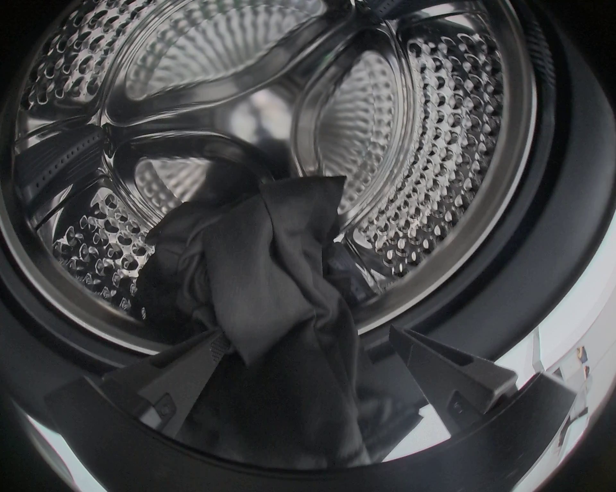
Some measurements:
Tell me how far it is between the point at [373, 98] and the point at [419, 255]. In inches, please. 11.0 inches.
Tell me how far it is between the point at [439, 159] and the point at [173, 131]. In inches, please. 14.8 inches.
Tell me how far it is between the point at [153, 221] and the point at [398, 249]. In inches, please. 16.4 inches.
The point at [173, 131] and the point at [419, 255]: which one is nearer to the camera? The point at [173, 131].
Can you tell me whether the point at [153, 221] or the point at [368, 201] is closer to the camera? The point at [153, 221].
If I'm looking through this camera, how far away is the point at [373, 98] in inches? 8.7 inches.
